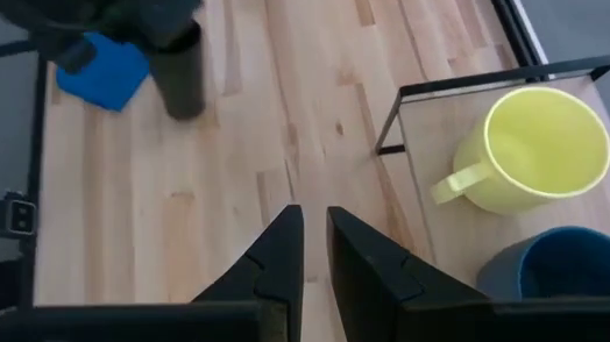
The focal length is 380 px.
Check whether the dark blue cup @ (562, 269) sits less than 10 centimeters away from the jaw tips. Answer: Nope.
